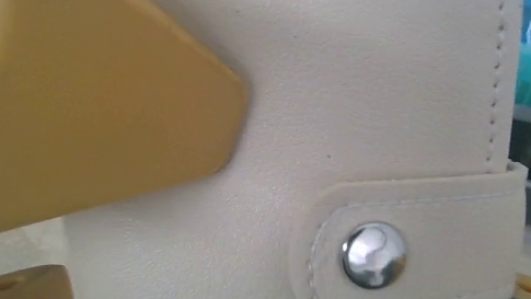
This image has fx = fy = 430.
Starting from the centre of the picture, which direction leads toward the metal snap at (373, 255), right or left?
Right
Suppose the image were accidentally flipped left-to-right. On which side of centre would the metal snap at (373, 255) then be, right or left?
Left
